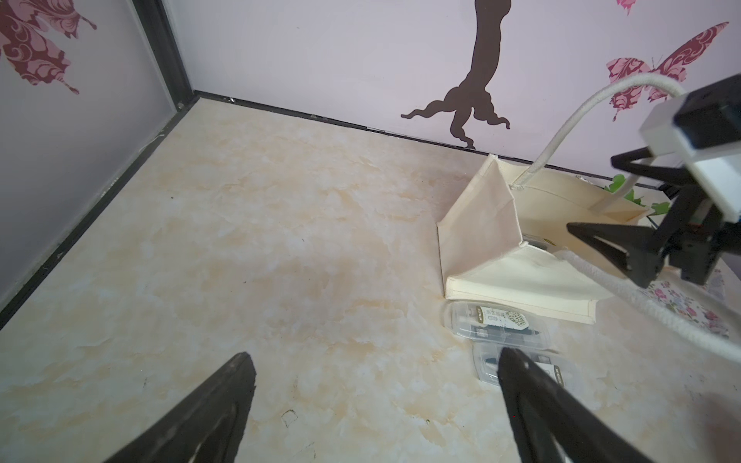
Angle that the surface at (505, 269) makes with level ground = 79 deg
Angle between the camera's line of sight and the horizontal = 53 deg
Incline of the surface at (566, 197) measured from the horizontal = 84 deg
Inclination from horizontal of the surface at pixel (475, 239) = 86 deg
